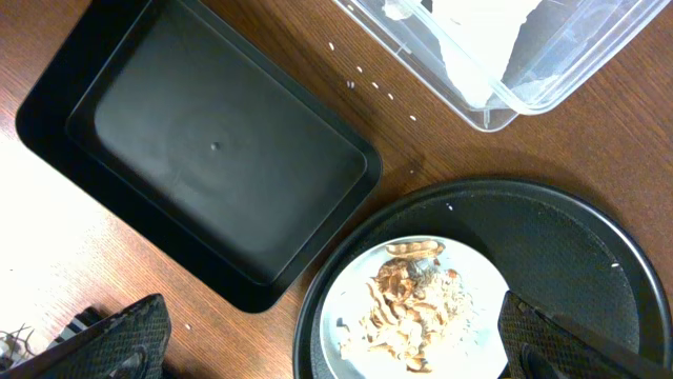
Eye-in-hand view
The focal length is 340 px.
Query: Operator question: is the black tray at pixel [164, 116] to the gripper's left in this view?
Result: yes
